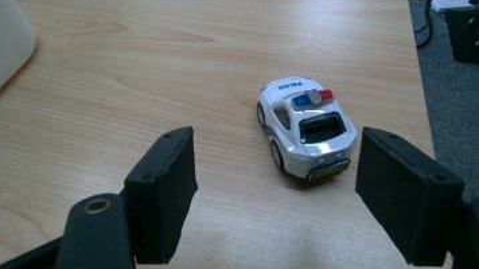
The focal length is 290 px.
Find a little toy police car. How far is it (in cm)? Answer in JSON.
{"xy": [307, 127], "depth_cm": 14.5}
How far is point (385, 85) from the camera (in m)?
0.200
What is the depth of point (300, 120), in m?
0.142
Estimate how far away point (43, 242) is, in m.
0.142
